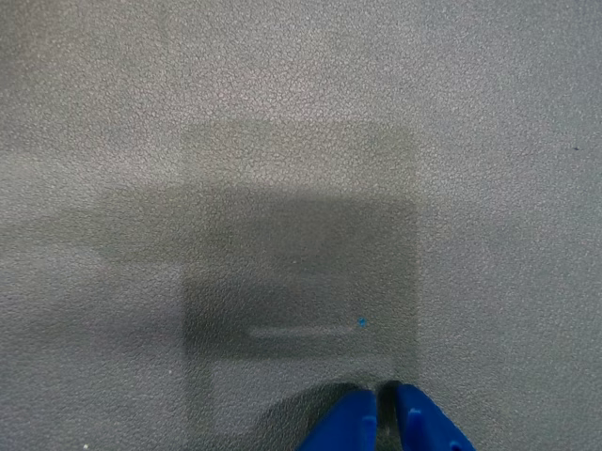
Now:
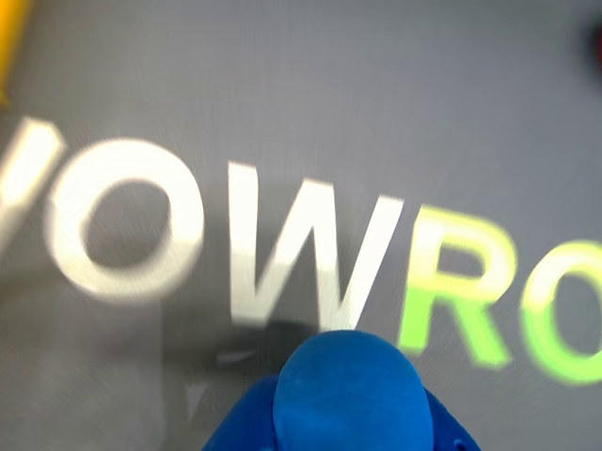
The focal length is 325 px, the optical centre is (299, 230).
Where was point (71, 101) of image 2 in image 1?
out of view
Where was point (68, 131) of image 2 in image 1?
out of view
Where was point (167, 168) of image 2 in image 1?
out of view
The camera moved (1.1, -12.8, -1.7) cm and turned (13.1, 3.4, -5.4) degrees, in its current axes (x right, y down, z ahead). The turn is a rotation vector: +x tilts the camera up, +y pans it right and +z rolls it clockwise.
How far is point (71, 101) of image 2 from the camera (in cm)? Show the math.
Same point in image 1: out of view, so can't triangulate
Depth by eye ≈ 11.4 cm
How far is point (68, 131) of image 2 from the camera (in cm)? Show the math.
Same point in image 1: out of view, so can't triangulate
Depth by eye ≈ 11.3 cm
